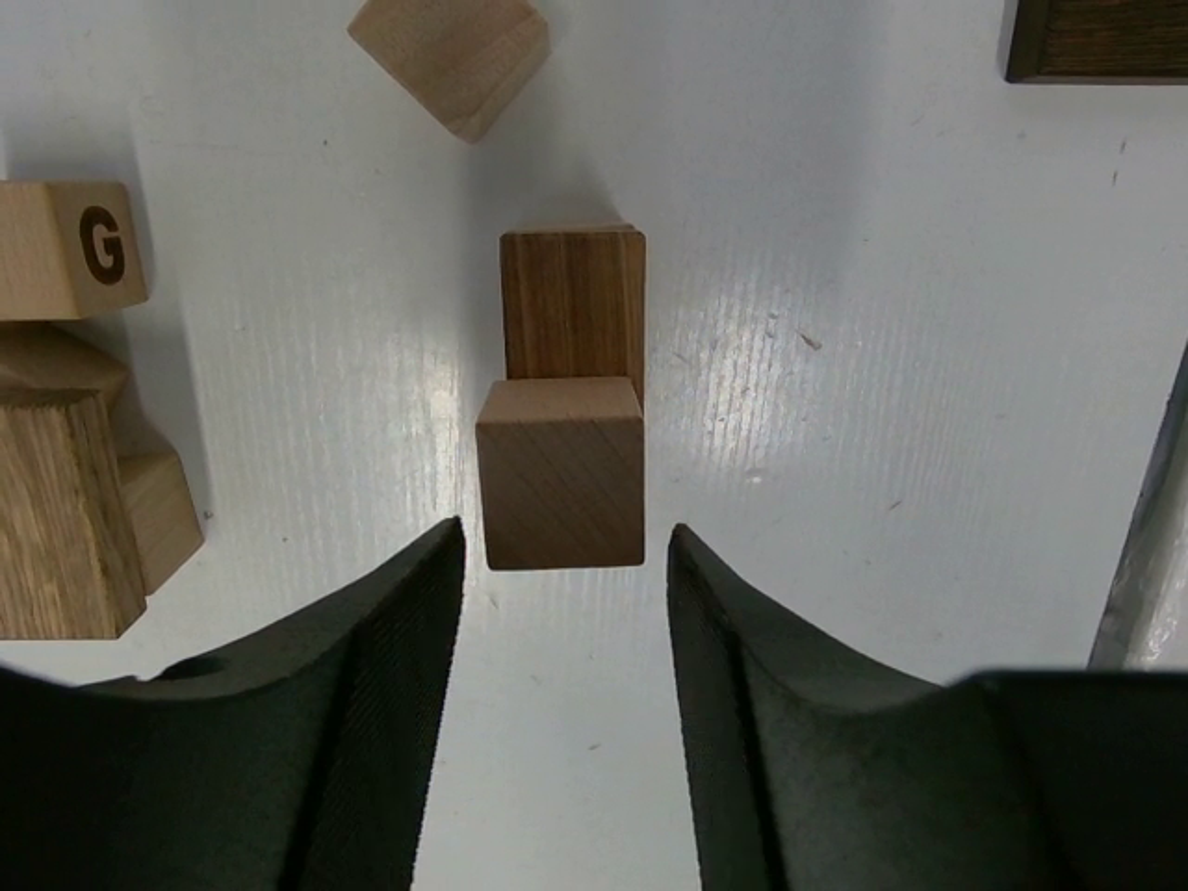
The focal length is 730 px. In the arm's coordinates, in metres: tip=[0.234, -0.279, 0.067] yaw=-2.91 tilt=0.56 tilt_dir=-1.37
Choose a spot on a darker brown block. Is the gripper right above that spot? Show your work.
Darker brown block: pixel (572, 299)
Where the gripper would land: (562, 536)
Offset right in the picture ≈ 0.002 m
Offset up in the picture ≈ 0.046 m
Picture right, in the arm's axes = (cos(yaw), sin(yaw)) = (cos(-2.91), sin(-2.91)) = (-0.973, -0.230)
Picture up, in the arm's axes = (-sin(yaw), cos(yaw)) = (0.230, -0.973)
Move = offset right * picture right + offset up * picture up = 0.002 * (-0.973, -0.230) + 0.046 * (0.230, -0.973) = (0.009, -0.045) m
Goal = tip + move = (0.234, -0.279) + (0.009, -0.045) = (0.243, -0.324) m
Distance to move = sqrt(0.009^2 + (-0.045)^2) = 0.046 m
Lined up (within 0.02 m)? 0.046 >= 0.02, so no
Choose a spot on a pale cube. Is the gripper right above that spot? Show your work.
Pale cube: pixel (561, 474)
Where the gripper would land: (562, 536)
Offset right in the picture ≈ 0.000 m
Offset up in the picture ≈ 0.018 m
Picture right, in the arm's axes = (cos(yaw), sin(yaw)) = (cos(-2.91), sin(-2.91)) = (-0.973, -0.230)
Picture up, in the arm's axes = (-sin(yaw), cos(yaw)) = (0.230, -0.973)
Move = offset right * picture right + offset up * picture up = 0.000 * (-0.973, -0.230) + 0.018 * (0.230, -0.973) = (0.004, -0.018) m
Goal = tip + move = (0.234, -0.279) + (0.004, -0.018) = (0.238, -0.297) m
Distance to move = sqrt(0.004^2 + (-0.018)^2) = 0.018 m
Lined up (within 0.02 m)? 0.018 < 0.02, so yes
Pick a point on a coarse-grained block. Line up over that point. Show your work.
Coarse-grained block: pixel (65, 511)
Where the gripper would land: (562, 536)
Offset right in the picture ≈ -0.113 m
Offset up in the picture ≈ -0.002 m
Picture right, in the arm's axes = (cos(yaw), sin(yaw)) = (cos(-2.91), sin(-2.91)) = (-0.973, -0.230)
Picture up, in the arm's axes = (-sin(yaw), cos(yaw)) = (0.230, -0.973)
Move = offset right * picture right + offset up * picture up = -0.113 * (-0.973, -0.230) + (-0.002) * (0.230, -0.973) = (0.109, 0.028) m
Goal = tip + move = (0.234, -0.279) + (0.109, 0.028) = (0.343, -0.251) m
Distance to move = sqrt(0.109^2 + 0.028^2) = 0.113 m
Lined up to begin with (within 0.02 m)? 0.113 >= 0.02, so no
